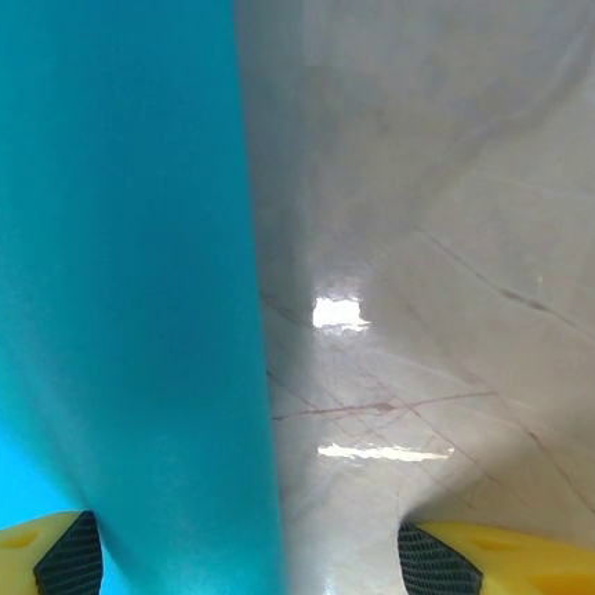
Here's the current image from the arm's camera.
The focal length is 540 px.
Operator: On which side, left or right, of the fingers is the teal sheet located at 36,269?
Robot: Left
